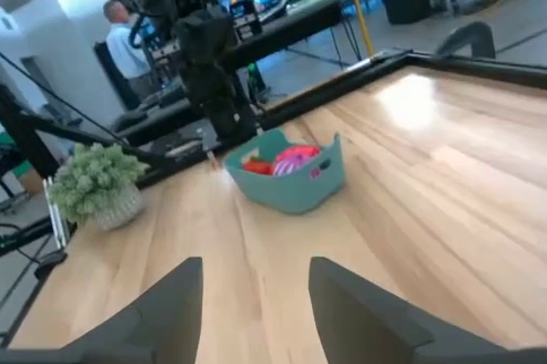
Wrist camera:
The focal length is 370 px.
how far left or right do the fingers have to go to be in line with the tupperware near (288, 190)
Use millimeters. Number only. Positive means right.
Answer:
57
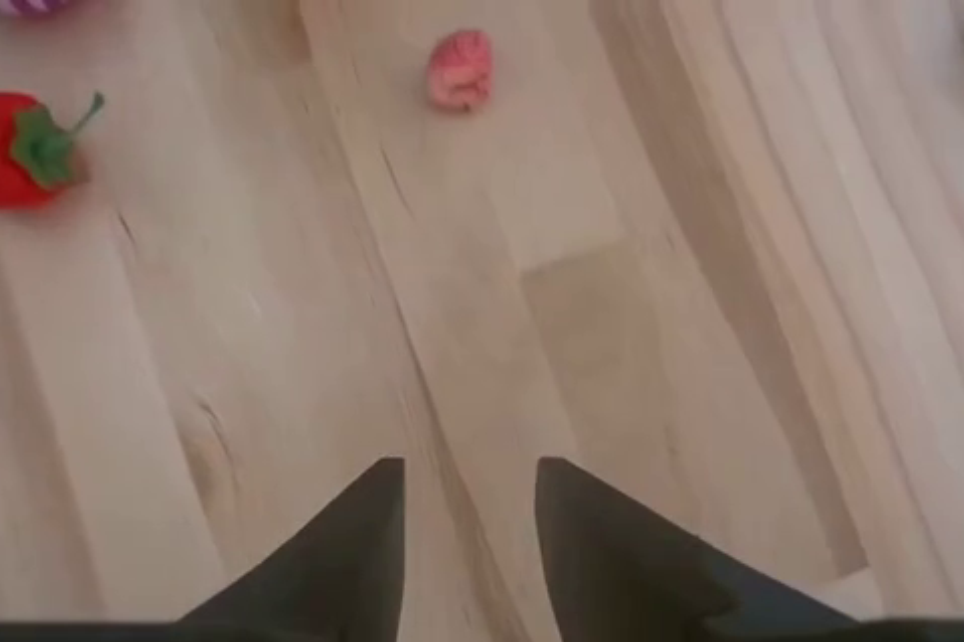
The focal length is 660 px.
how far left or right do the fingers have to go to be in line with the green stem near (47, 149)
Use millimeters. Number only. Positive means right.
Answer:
-134
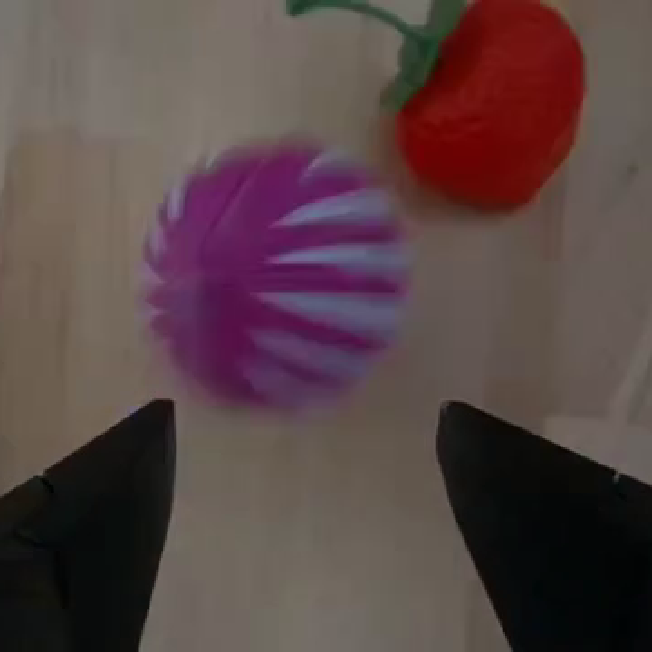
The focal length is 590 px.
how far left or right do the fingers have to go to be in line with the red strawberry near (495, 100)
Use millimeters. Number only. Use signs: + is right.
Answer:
36
